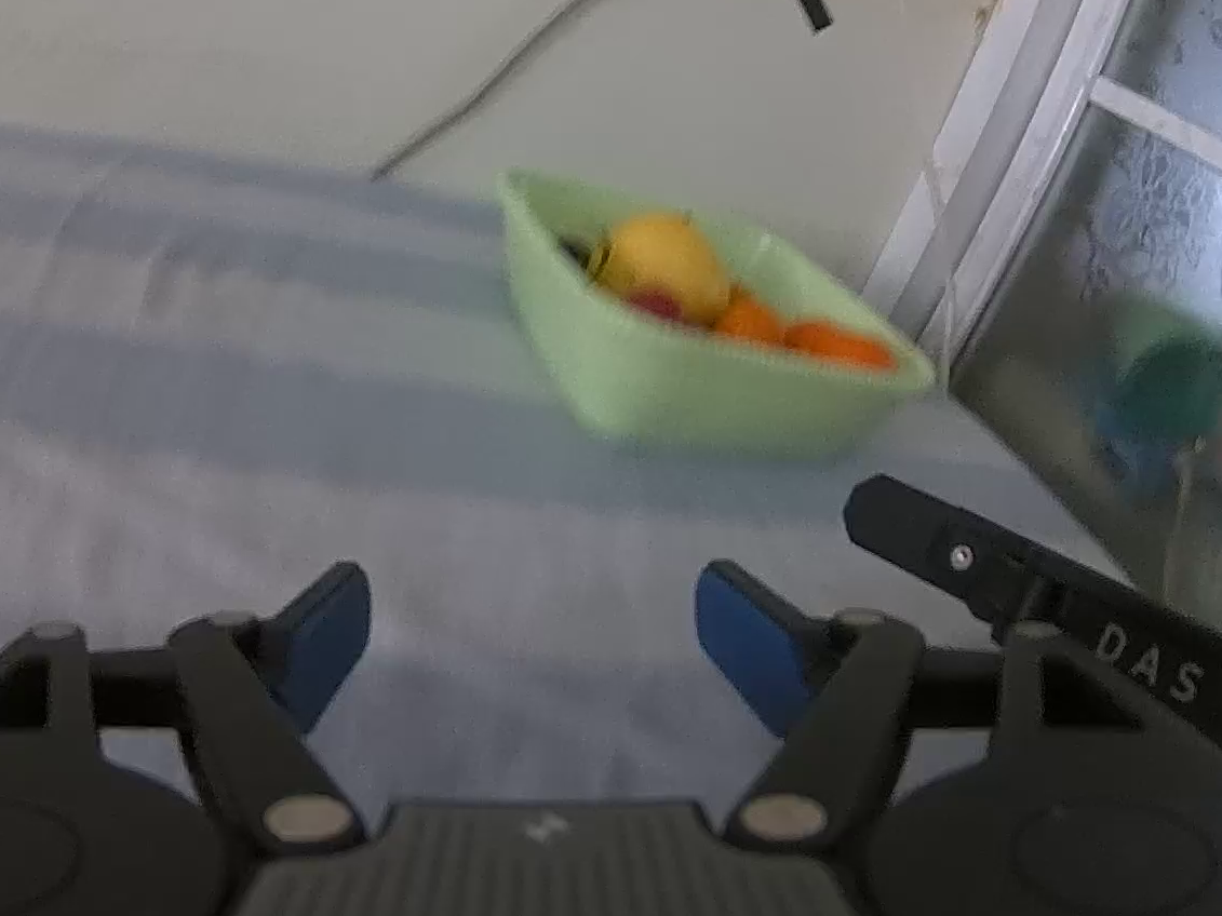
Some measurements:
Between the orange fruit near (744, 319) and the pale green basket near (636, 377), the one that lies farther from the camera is the orange fruit.
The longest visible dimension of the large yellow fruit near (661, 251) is 57 mm.
